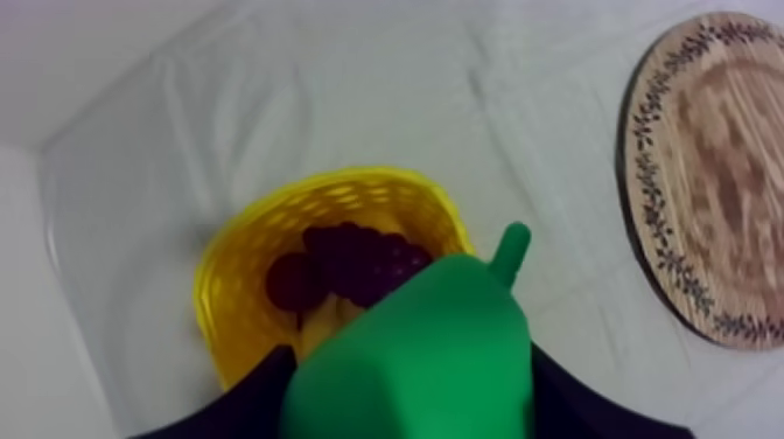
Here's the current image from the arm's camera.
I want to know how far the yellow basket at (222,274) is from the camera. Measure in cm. 30.3cm
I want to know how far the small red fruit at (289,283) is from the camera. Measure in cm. 34.9cm
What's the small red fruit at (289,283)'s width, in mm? 42mm
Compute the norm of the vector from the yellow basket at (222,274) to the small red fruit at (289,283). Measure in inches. 2.4in
